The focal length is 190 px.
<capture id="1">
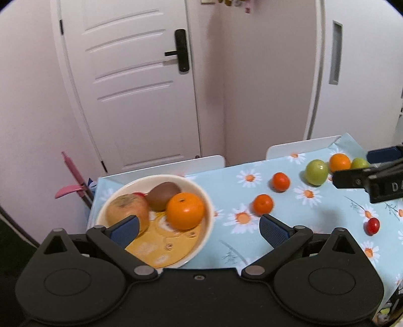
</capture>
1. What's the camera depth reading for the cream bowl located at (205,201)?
The cream bowl located at (205,201) appears at a camera distance of 12.3 inches.
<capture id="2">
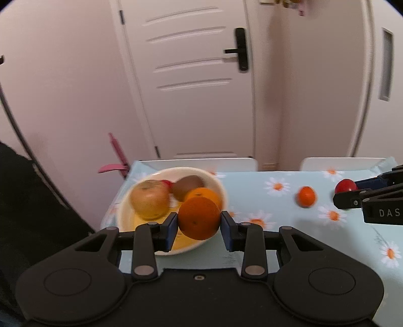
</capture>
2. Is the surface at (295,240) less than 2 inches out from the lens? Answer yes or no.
no
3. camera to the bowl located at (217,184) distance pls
The distance from the camera to the bowl located at (217,184) is 13.8 inches.
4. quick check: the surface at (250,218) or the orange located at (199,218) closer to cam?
Between the surface at (250,218) and the orange located at (199,218), the lens is nearest to the orange located at (199,218).
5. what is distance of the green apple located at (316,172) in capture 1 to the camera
The camera is separated from the green apple located at (316,172) in capture 1 by 13.1 inches.
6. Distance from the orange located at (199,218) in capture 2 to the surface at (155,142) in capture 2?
The 3D distance between the surface at (155,142) in capture 2 and the orange located at (199,218) in capture 2 comes to 55.0 inches.
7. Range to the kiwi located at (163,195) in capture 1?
The kiwi located at (163,195) in capture 1 lies at roughly 12.8 inches from the camera.
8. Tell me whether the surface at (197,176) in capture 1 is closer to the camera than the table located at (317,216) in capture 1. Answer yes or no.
no
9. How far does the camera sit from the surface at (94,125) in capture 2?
The surface at (94,125) in capture 2 appears at a camera distance of 33.9 inches.
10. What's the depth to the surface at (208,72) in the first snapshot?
In camera coordinates, the surface at (208,72) in the first snapshot has a depth of 42.2 inches.
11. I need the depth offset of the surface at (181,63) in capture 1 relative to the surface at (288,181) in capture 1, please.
The distance from the camera to the surface at (181,63) in capture 1 exceeds that to the surface at (288,181) in capture 1 by 25.5 inches.
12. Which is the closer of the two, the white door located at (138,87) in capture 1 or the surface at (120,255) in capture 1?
Of the white door located at (138,87) in capture 1 and the surface at (120,255) in capture 1, the one in front from the camera's view is the surface at (120,255) in capture 1.
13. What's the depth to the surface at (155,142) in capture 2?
The surface at (155,142) in capture 2 sits 57.5 inches from the camera.
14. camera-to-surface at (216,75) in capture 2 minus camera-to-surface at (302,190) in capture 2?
Along the optical axis, the surface at (216,75) in capture 2 lies beyond the surface at (302,190) in capture 2 by 29.6 inches.
